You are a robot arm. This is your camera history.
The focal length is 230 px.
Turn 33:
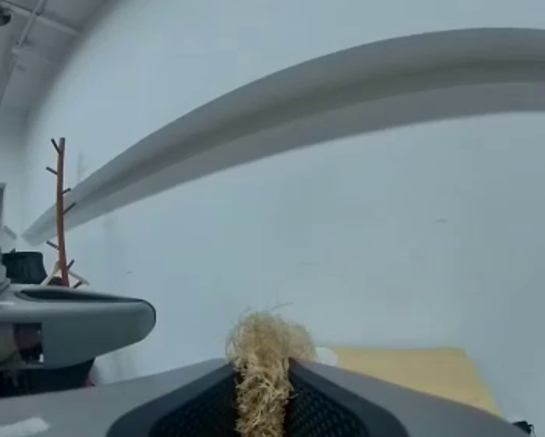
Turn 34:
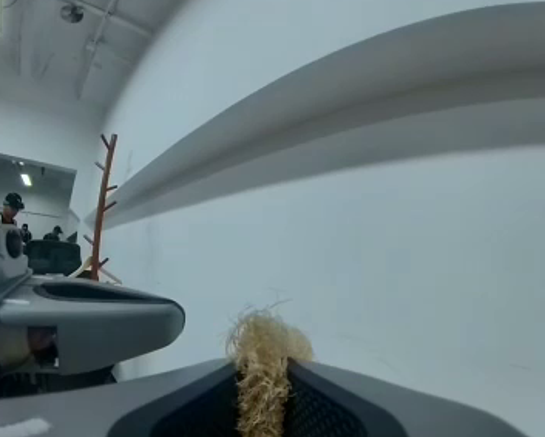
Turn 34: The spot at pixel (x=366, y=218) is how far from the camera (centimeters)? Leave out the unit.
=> 42.8
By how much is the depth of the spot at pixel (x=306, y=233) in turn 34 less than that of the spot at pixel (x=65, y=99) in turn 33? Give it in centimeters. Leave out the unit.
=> 73.9
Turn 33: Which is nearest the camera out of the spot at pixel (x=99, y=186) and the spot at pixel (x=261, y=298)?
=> spot at pixel (x=261, y=298)
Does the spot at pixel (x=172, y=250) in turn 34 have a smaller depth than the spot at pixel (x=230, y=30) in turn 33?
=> nope
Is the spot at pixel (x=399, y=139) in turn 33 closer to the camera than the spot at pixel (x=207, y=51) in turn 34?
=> yep
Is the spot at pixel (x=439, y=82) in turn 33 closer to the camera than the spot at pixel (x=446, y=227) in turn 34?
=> nope
